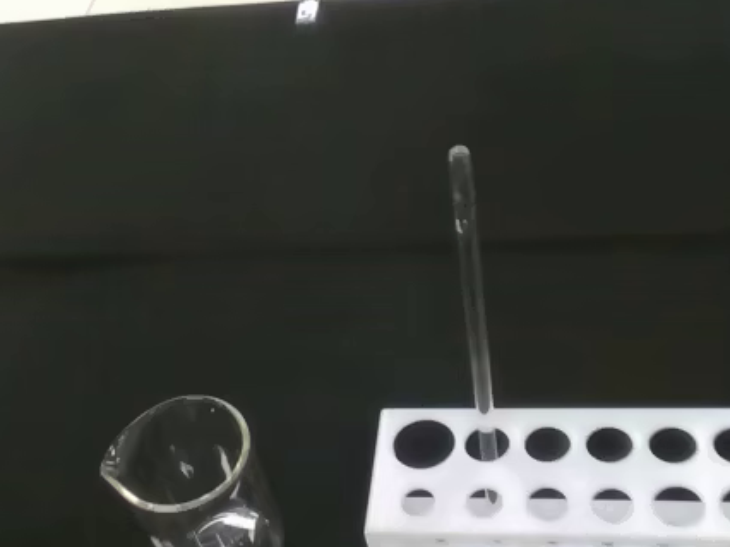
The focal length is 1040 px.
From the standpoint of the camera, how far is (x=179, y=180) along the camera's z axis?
2.677ft

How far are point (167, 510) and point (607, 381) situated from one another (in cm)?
27.5

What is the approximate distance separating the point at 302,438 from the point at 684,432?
0.23 meters

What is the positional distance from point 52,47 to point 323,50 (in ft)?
0.85

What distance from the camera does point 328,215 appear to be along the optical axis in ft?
2.50

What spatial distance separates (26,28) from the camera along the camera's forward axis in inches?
40.08

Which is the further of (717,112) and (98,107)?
(98,107)

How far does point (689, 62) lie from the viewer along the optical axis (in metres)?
0.83

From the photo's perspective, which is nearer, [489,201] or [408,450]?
[408,450]

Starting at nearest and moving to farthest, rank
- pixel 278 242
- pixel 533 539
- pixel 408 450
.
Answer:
pixel 533 539, pixel 408 450, pixel 278 242

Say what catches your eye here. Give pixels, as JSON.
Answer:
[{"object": "clear glass rod", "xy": [472, 294]}, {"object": "small clear glass beaker", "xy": [197, 492]}]

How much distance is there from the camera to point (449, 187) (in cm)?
76.4

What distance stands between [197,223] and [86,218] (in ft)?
0.29

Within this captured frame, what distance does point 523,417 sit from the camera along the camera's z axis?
50.0 cm

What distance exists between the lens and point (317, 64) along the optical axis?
0.90 metres

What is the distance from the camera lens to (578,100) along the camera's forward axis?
816 millimetres

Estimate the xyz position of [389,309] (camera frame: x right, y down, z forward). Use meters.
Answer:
(0.016, 0.024, 0.687)

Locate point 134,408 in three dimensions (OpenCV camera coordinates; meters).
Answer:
(-0.144, 0.085, 0.658)
